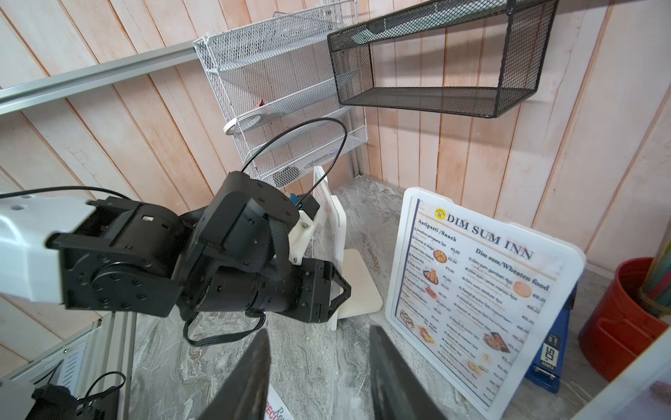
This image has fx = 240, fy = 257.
Question: How far away from the viewer does the spot at pixel (363,286) sit?
Answer: around 455 mm

Question: How far away from the viewer does the spot at pixel (582,197) sit?
Answer: around 382 mm

Question: How far away from the viewer does the spot at pixel (339,90) sit?
Answer: around 547 mm

Question: How far away from the viewer does the spot at pixel (173,207) sit?
Answer: around 560 mm

Question: How far away from the viewer does the spot at pixel (416,334) sit?
Answer: around 344 mm

Question: How far away from the viewer does the spot at pixel (511,275) sit?
Answer: around 222 mm

Question: depth from camera for the spot at pixel (428,159)
Answer: around 600 mm

Question: Using depth, how far is the spot at pixel (511,275) from the spot at pixel (582,197)?
Answer: around 303 mm

